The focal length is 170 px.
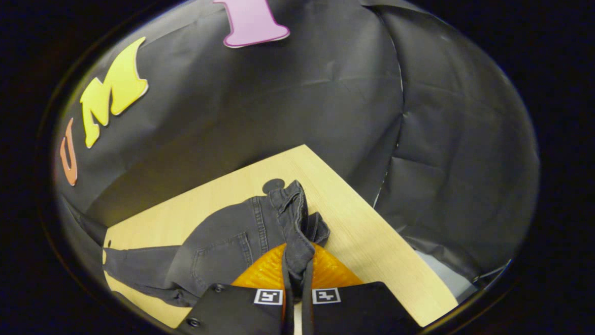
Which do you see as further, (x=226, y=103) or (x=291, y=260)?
(x=226, y=103)

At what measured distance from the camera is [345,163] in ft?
1.53

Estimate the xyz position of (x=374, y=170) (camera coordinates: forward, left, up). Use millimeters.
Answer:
(524, -270, -9)

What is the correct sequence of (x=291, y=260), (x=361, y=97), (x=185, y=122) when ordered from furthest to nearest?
(x=361, y=97)
(x=185, y=122)
(x=291, y=260)

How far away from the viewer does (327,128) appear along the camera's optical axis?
15.19 inches

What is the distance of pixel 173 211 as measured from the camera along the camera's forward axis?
0.29 meters

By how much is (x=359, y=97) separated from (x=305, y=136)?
186 millimetres

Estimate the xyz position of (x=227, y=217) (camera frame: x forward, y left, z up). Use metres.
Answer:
(0.224, 0.108, -0.086)

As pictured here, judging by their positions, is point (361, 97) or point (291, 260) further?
point (361, 97)

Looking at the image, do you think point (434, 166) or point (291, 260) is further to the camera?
point (434, 166)

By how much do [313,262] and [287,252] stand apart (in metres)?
0.03

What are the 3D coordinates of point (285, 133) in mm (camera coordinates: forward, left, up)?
(360, 27, 87)

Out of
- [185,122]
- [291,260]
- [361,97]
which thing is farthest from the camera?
[361,97]

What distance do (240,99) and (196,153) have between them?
0.518ft

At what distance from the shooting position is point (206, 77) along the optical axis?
23.3cm

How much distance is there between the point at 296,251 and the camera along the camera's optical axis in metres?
0.12

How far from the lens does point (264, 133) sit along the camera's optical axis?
344mm

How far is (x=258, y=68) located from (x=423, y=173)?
65.0 cm

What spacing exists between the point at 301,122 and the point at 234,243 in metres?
0.30

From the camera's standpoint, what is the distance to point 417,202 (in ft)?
1.78

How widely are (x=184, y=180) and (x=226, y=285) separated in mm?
358

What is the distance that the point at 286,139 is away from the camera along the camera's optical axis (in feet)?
1.21

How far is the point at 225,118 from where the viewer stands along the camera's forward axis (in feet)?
0.96
